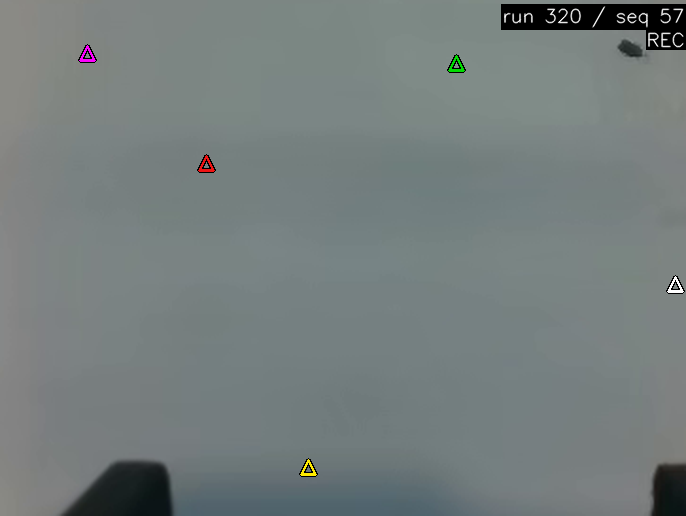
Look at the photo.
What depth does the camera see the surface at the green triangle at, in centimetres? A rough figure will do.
34
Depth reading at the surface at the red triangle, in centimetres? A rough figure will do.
32
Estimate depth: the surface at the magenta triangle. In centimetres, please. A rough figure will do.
34
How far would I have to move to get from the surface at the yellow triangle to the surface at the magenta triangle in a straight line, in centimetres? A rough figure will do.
17
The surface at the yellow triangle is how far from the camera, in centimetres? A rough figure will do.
28
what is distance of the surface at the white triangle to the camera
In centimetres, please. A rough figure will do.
30
